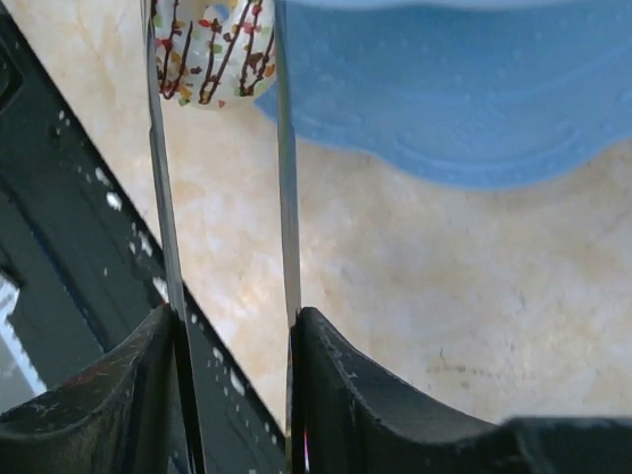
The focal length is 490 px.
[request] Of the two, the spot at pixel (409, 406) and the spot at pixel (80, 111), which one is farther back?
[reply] The spot at pixel (80, 111)
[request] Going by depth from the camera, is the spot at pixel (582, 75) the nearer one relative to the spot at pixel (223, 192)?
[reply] Yes
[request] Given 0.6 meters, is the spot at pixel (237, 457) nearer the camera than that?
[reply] Yes
